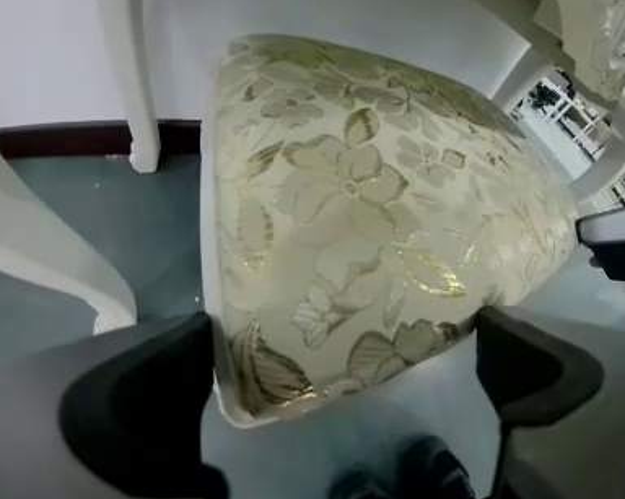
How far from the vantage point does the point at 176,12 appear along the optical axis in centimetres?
28.6

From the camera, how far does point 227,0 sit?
11.26 inches

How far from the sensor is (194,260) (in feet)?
1.699

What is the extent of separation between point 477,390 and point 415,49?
0.820 metres

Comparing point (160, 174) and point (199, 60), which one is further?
point (160, 174)

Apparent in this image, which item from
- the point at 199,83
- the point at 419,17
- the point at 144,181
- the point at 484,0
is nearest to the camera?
the point at 484,0

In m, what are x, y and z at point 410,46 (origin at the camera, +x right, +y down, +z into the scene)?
(0.213, -0.455, 0.402)

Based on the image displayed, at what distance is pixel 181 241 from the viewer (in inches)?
20.92

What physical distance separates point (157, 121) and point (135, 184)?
19.0cm

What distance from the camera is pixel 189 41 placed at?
34.6cm

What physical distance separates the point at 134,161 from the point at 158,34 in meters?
0.303

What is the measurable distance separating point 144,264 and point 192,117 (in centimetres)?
35.4

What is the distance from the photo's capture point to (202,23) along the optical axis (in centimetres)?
31.8

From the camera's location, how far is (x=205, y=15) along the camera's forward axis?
0.999 ft

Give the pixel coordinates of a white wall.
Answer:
(43, 31)

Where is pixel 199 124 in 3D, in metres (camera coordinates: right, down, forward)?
(-0.290, -0.296, 0.539)

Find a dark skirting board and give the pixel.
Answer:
(59, 135)

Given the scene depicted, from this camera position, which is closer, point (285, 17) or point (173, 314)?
point (285, 17)

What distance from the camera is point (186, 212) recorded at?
566 mm
